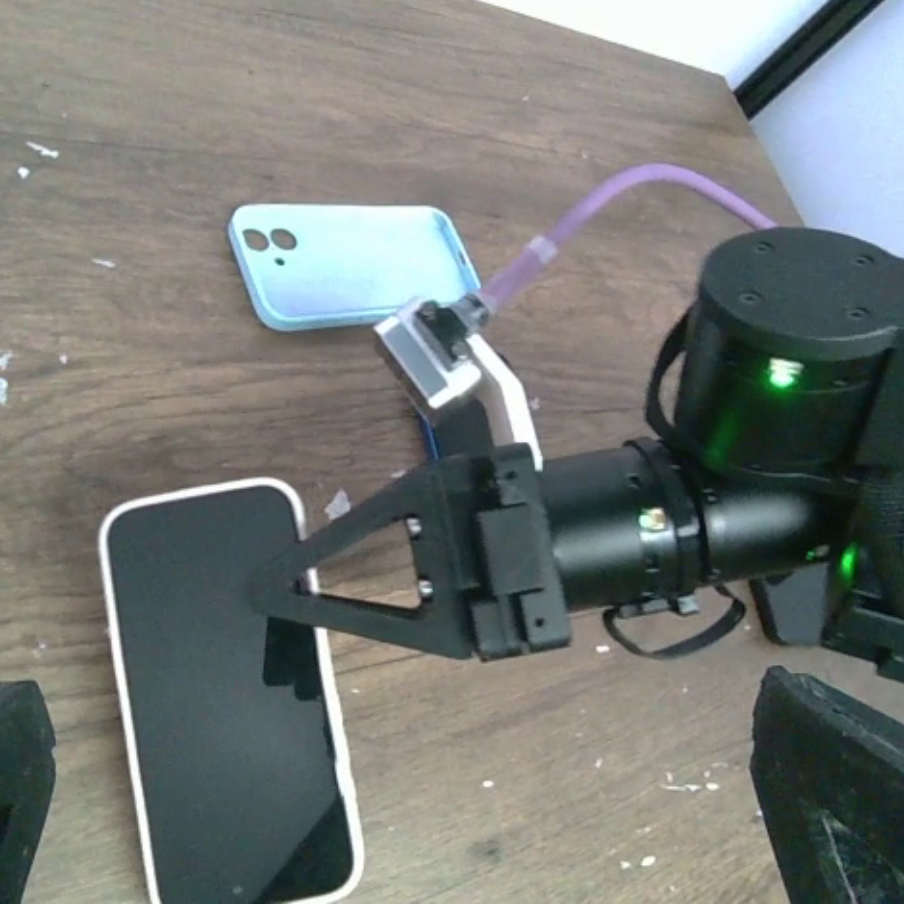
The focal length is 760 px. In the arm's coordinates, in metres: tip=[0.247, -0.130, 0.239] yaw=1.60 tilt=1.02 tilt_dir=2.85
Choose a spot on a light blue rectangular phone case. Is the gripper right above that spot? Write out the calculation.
Light blue rectangular phone case: pixel (351, 266)
Going straight down, the gripper lands at: (113, 817)
Error right in the image ≈ 0.085 m
Error up in the image ≈ 0.293 m
Image right, in the arm's axes = (cos(yaw), sin(yaw)) = (cos(1.60), sin(1.60)) = (-0.029, 1.000)
Image up, in the arm's axes = (-sin(yaw), cos(yaw)) = (-1.000, -0.029)
Move = error right * image right + error up * image up = 0.085 * (-0.029, 1.000) + 0.293 * (-1.000, -0.029) = (-0.295, 0.077) m
New position = tip + move = (0.247, -0.130) + (-0.295, 0.077) = (-0.048, -0.053) m
Distance to move = sqrt((-0.295)^2 + 0.077^2) = 0.305 m
Lined up (within 0.02 m)? 0.305 >= 0.02, so no
